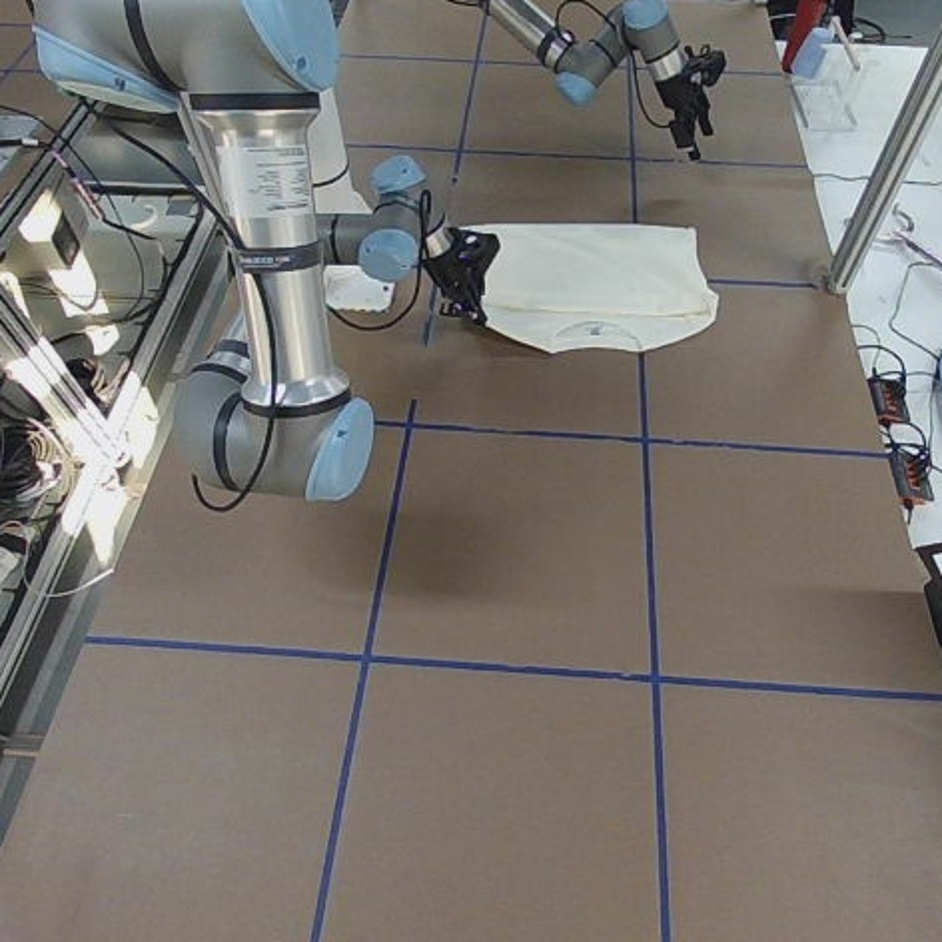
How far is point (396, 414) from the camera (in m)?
1.266
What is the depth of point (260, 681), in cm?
100.1
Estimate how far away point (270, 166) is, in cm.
67.2
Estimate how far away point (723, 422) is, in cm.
126.0
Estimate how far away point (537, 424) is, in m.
1.258
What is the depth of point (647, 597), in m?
1.073
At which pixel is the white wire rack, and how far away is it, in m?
(825, 98), 2.007 m
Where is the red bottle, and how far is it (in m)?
(807, 14), 1.981 m
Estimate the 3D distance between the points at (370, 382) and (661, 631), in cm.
65.1
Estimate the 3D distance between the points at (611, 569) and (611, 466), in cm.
18.8
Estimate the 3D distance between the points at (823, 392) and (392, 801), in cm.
96.0
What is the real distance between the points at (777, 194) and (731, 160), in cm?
15.1
